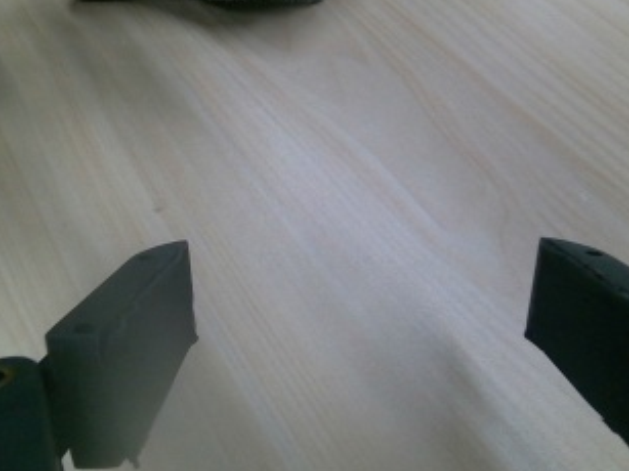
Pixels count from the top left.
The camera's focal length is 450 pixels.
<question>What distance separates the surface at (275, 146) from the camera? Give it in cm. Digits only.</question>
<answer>18.7</answer>
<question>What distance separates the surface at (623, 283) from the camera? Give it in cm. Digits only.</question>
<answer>7.4</answer>
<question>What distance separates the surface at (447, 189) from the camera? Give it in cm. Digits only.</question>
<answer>16.9</answer>
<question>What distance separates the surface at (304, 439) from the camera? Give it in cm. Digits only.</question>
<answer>13.9</answer>
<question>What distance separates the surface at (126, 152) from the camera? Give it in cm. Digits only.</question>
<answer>19.5</answer>
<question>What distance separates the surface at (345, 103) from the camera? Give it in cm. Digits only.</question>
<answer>19.1</answer>
